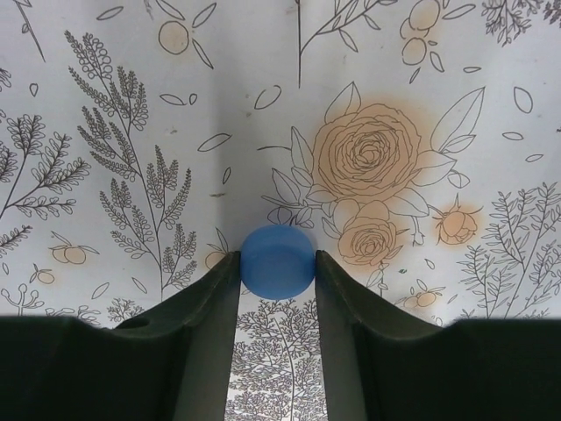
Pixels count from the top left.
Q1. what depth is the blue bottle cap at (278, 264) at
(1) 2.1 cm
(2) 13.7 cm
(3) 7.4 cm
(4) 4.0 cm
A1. 2

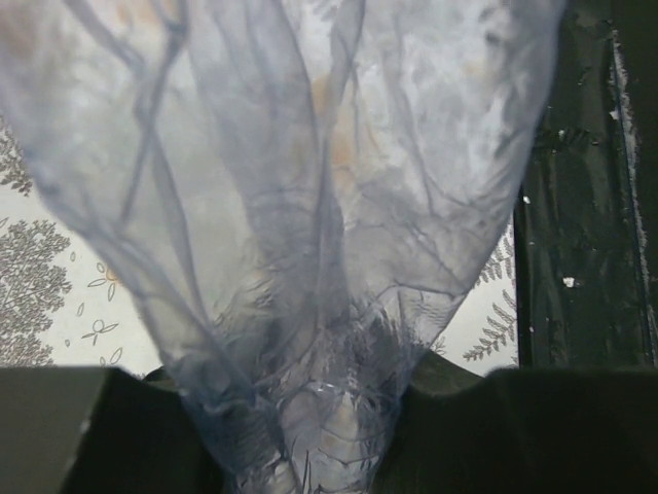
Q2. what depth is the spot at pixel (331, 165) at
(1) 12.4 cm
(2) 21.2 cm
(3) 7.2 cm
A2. 2

